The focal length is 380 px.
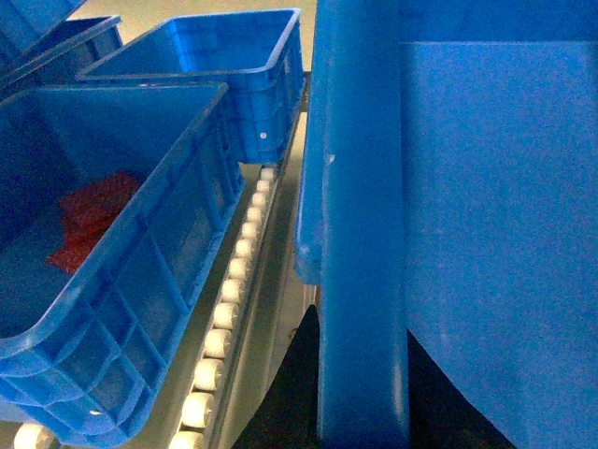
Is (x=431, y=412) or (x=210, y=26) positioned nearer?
(x=431, y=412)

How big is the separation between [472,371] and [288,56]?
61.8 centimetres

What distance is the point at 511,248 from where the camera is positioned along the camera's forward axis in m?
0.232

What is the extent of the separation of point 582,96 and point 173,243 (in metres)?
0.365

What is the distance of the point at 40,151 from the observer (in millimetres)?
582

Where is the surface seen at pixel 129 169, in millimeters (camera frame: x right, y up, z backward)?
(-300, 106, -630)

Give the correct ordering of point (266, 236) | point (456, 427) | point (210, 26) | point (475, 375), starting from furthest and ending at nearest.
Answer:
point (210, 26), point (266, 236), point (475, 375), point (456, 427)

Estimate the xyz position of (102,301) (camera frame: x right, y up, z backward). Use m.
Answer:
(-0.148, -0.049, -0.270)

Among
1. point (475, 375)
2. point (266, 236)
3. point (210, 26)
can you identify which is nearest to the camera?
point (475, 375)

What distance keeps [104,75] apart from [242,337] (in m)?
0.535

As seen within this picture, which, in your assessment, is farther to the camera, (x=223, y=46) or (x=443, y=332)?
(x=223, y=46)

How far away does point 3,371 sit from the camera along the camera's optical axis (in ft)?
0.744

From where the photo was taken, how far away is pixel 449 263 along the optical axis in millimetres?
230

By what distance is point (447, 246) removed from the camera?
23.4 cm

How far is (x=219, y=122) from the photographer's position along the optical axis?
492 millimetres

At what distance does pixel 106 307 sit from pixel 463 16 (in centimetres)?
33.9

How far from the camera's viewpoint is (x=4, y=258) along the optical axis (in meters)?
0.517

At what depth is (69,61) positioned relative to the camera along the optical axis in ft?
2.528

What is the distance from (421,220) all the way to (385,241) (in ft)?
0.606

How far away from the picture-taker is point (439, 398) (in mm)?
70

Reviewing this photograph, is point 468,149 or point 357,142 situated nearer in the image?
point 357,142

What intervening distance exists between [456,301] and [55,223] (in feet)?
1.932

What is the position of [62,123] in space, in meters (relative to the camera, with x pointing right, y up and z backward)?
(-0.386, 0.173, -0.587)
